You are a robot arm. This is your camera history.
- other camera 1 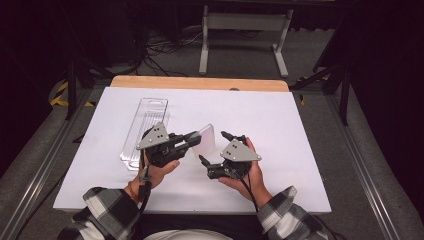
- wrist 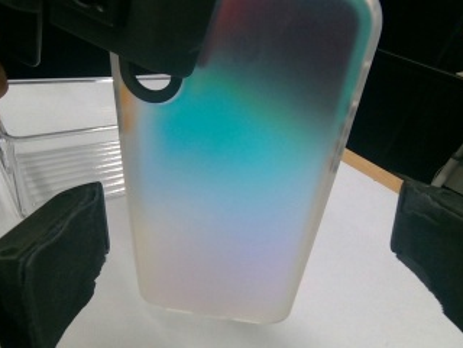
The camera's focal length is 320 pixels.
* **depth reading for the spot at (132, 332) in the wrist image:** 19 cm
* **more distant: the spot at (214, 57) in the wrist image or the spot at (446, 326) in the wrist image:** the spot at (446, 326) in the wrist image
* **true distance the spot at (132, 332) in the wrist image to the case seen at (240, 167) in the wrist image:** 14 cm
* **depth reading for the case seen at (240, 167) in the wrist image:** 11 cm
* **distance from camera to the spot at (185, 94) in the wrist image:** 10 cm
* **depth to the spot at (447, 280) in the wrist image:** 7 cm
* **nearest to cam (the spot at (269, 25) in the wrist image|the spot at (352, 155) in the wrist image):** the spot at (269, 25) in the wrist image
